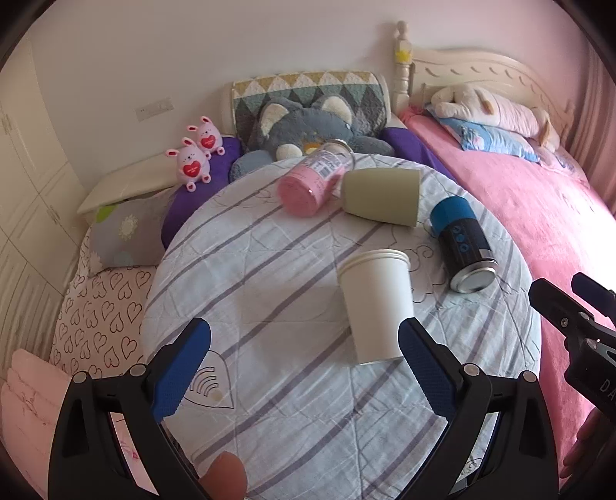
(1) Estimate the real-world distance between the spot at pixel (265, 124) and the spot at pixel (212, 225). In m, please. Answer in JSON.
Solution: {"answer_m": 0.688}
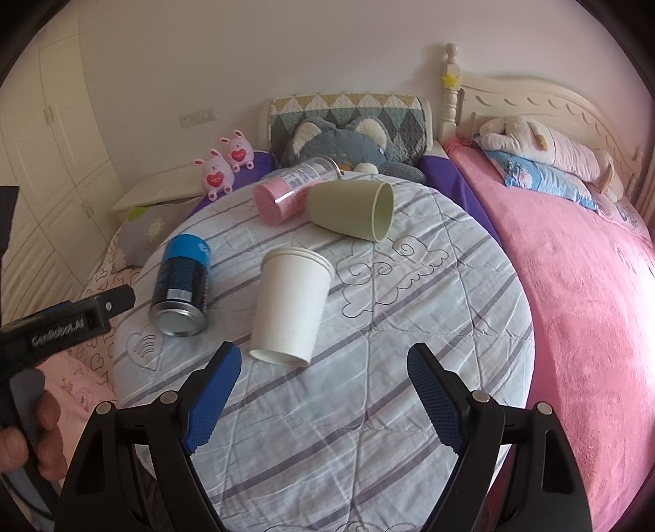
(2) Estimate the real-world distance between the spot at pixel (169, 124) and the spot at pixel (178, 131). In m, please. Answer in JSON.
Solution: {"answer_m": 0.088}
